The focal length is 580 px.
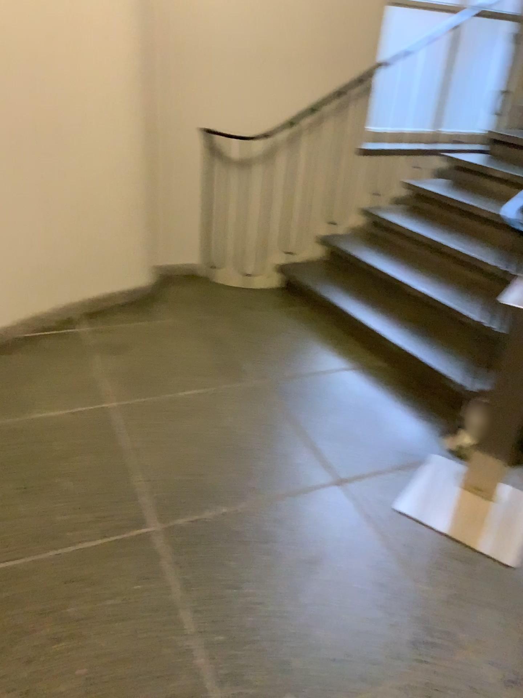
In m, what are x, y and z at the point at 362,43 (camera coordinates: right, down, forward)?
(0.64, -1.88, 3.64)

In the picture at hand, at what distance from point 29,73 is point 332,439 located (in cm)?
202

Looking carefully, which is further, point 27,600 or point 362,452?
point 362,452

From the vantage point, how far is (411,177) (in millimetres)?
4160

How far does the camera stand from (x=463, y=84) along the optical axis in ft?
12.8

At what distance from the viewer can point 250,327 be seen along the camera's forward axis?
319 cm

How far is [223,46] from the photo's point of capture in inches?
129

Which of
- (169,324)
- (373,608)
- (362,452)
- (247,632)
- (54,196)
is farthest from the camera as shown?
(169,324)

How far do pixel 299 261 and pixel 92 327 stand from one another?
1508mm

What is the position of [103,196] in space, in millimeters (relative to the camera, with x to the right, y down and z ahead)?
(-819, -756, 3010)

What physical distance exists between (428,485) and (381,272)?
4.89 ft

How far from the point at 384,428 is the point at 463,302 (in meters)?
0.89

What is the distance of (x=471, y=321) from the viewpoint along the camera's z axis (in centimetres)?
280

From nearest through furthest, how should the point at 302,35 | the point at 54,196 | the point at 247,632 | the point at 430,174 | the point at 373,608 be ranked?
1. the point at 247,632
2. the point at 373,608
3. the point at 54,196
4. the point at 302,35
5. the point at 430,174

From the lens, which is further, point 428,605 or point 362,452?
point 362,452

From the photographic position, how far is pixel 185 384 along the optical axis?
260 centimetres

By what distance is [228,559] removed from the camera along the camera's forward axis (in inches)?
68.5

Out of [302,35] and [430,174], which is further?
[430,174]

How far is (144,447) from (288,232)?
7.47ft

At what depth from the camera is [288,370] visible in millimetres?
2791

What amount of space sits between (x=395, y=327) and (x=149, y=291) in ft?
4.83

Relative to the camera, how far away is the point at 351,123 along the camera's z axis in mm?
3861

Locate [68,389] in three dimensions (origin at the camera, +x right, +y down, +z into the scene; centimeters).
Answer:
(-83, 21, 248)
